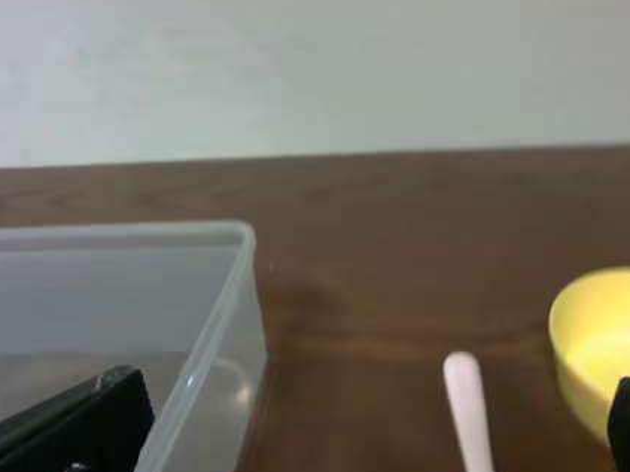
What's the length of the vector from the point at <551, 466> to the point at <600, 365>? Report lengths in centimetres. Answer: Straight line: 8.2 cm.
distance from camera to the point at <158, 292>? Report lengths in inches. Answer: It's roughly 13.6 in from the lens.
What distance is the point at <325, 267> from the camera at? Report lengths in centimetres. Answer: Looks like 41.8 cm.
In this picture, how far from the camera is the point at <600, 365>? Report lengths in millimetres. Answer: Approximately 282 mm.
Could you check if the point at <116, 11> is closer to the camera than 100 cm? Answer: Yes
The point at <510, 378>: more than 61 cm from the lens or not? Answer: No
